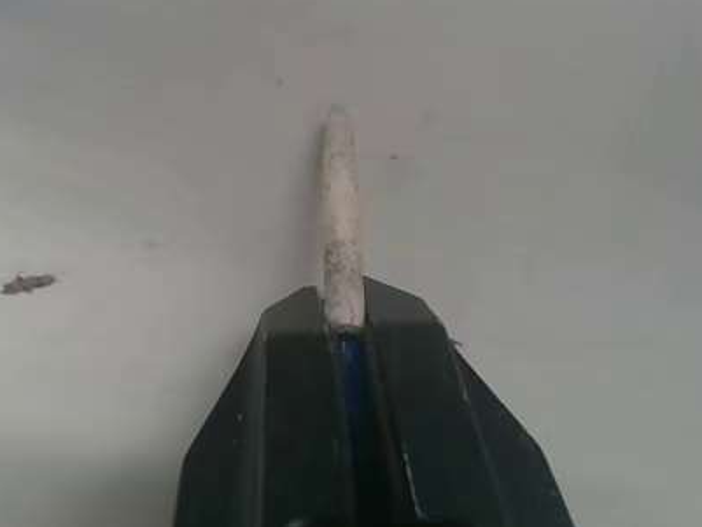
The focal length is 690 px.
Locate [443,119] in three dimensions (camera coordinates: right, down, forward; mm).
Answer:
(17, -26, 128)

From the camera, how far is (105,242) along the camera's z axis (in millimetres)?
104

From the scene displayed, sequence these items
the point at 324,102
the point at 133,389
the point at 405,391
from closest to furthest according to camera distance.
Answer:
1. the point at 405,391
2. the point at 133,389
3. the point at 324,102

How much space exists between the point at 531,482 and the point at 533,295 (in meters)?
0.052

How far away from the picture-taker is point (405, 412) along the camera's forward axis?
6.6 centimetres

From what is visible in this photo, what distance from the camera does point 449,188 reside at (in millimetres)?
120

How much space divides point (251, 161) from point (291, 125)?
0.011 metres

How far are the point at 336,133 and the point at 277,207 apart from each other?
1.7cm

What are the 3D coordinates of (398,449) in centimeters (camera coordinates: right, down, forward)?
(0.4, 1.7, 6.3)

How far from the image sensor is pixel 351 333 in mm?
83

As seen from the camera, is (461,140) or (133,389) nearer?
(133,389)

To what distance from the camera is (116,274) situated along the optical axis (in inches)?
3.99

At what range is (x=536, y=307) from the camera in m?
0.112

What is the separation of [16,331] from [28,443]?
1.7 cm

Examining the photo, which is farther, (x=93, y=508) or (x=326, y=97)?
(x=326, y=97)

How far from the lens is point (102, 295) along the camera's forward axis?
0.325 ft

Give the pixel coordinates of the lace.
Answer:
[340, 217]

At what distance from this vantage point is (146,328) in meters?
0.098
